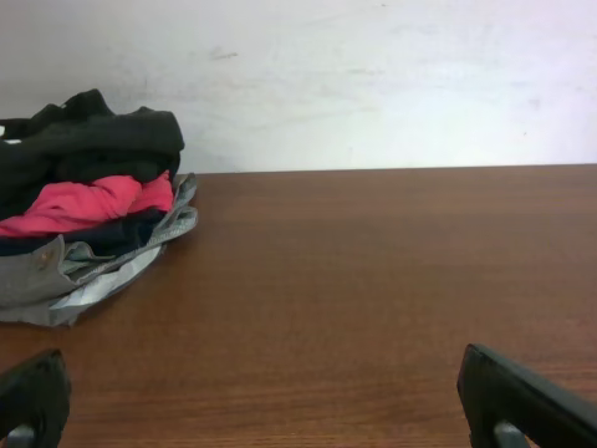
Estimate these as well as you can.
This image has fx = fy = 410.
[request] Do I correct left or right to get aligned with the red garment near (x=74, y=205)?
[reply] left
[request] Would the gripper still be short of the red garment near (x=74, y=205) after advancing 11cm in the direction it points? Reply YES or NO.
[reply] YES
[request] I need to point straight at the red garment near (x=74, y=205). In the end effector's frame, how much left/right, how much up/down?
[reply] left: 17.3cm; down: 7.2cm
